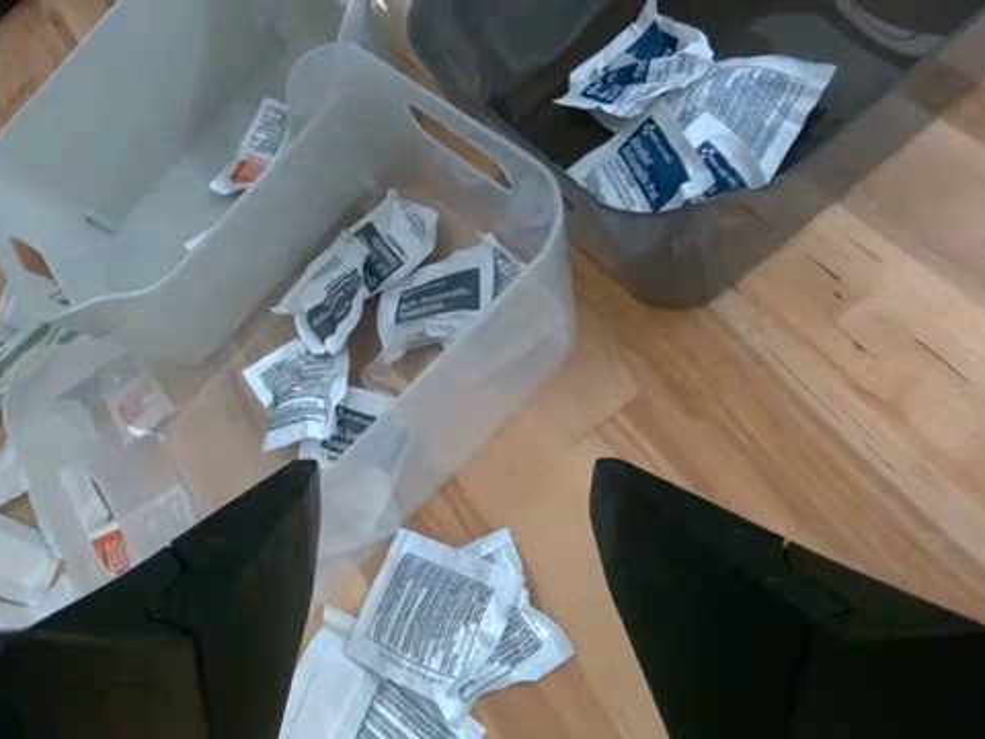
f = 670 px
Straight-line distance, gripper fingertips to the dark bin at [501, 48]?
0.240 meters
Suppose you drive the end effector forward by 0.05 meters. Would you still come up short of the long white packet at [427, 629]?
Yes
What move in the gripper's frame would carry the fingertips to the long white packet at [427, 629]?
Left 0.002 meters, down 0.110 meters, forward 0.092 meters
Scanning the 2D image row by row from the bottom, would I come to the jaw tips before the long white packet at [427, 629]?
No
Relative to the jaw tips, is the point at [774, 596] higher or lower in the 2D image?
Lower
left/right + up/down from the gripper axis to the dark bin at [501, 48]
Right 0.031 meters, up 0.086 meters
